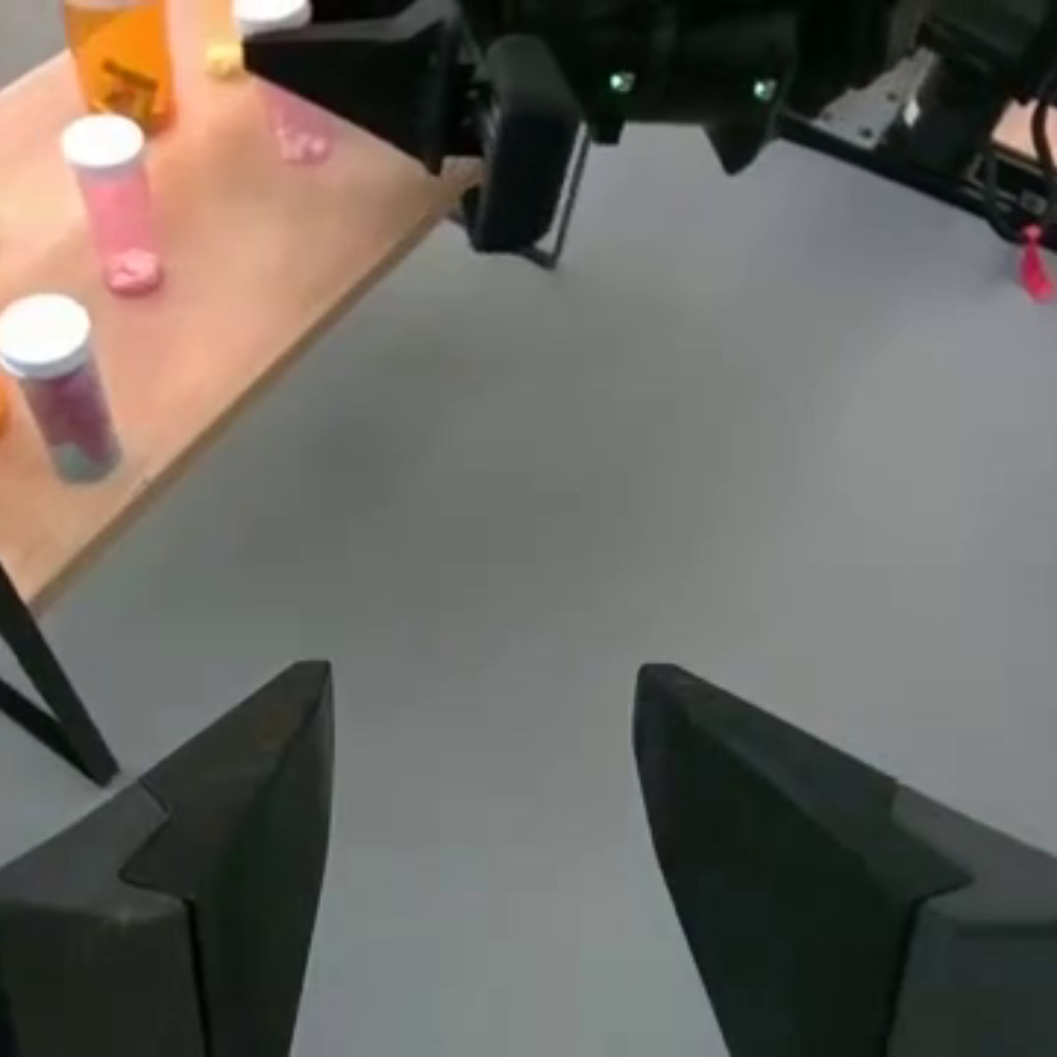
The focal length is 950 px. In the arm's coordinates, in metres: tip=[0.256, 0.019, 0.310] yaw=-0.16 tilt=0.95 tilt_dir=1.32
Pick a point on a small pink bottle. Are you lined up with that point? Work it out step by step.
Small pink bottle: at (104, 142)
Going straight down, the gripper lands at: (325, 1035)
Offset right in the picture ≈ -0.098 m
Offset up in the picture ≈ 0.237 m
Picture right, in the arm's axes = (cos(yaw), sin(yaw)) = (cos(-0.16), sin(-0.16)) = (0.987, -0.159)
Picture up, in the arm's axes = (-sin(yaw), cos(yaw)) = (0.159, 0.987)
Move = offset right × picture right + offset up × picture up = -0.098 × (0.987, -0.159) + 0.237 × (0.159, 0.987) = (-0.059, 0.250) m
New position = tip + move = (0.256, 0.019) + (-0.059, 0.250) = (0.197, 0.269) m
Distance to move = √((-0.059)² + 0.250²) = 0.257 m
Lined up (within 0.02 m)? 0.257 ≥ 0.02, so no
